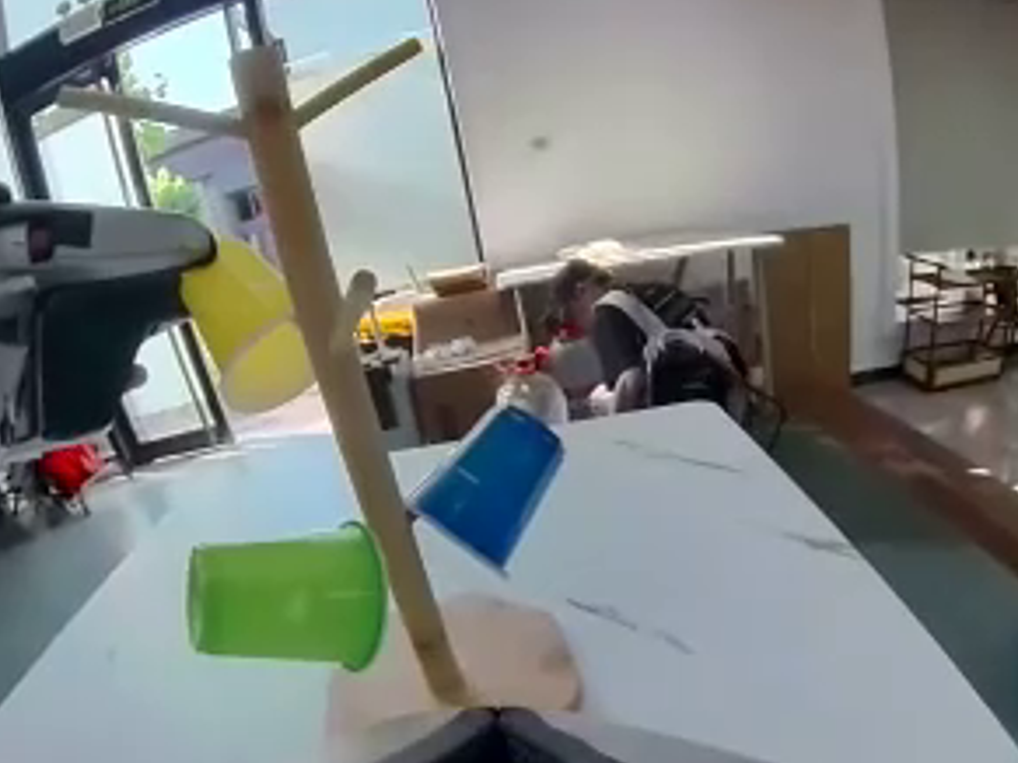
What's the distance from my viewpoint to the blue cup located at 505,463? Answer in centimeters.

I'd estimate 27.1 centimeters.

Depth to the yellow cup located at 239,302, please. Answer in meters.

Depth: 0.241 meters.

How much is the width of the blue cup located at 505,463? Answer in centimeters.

I'd say 5.1 centimeters.

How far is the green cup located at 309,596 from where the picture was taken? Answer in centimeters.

Its depth is about 21.0 centimeters.

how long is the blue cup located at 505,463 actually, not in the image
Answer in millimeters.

It measures roughly 75 millimeters.

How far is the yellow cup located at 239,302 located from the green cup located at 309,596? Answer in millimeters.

Just about 146 millimeters.

